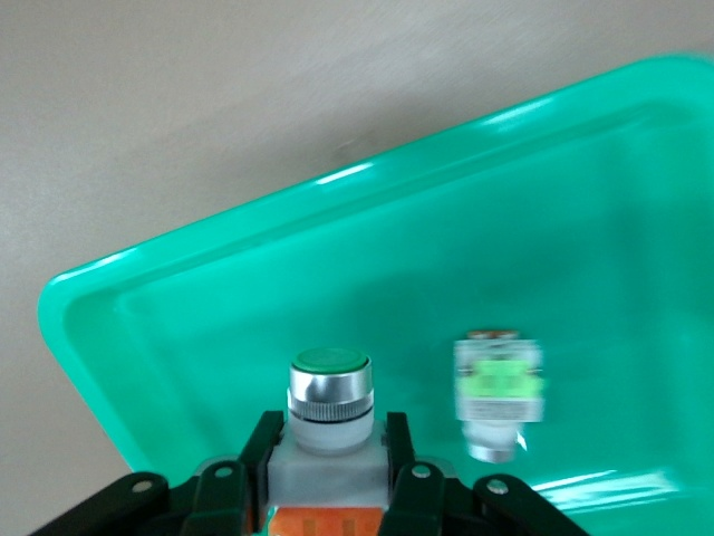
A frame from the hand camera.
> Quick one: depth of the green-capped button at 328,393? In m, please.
0.134 meters
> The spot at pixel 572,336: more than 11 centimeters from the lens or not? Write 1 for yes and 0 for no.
1
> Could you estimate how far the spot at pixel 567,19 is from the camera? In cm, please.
16.7 centimeters
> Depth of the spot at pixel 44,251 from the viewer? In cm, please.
23.6 centimeters
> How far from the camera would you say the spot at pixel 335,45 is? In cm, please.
18.1 centimeters
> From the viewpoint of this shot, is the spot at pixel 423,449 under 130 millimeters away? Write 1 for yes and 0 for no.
0
